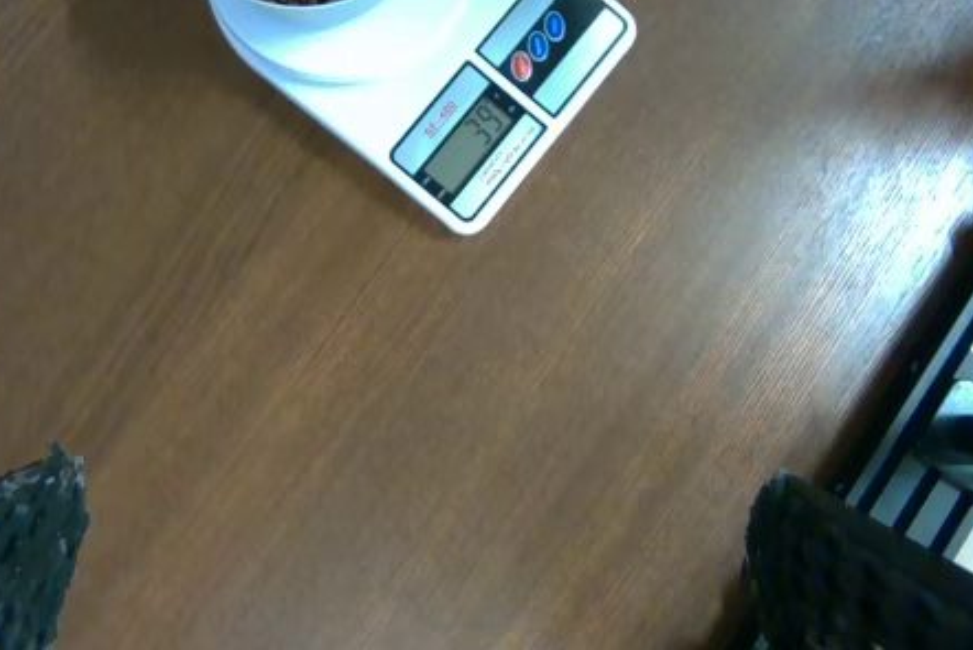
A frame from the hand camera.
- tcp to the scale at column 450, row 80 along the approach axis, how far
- 31 centimetres
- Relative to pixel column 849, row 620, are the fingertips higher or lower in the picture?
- higher
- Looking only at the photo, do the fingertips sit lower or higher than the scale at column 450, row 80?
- lower
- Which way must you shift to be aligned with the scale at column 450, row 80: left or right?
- right
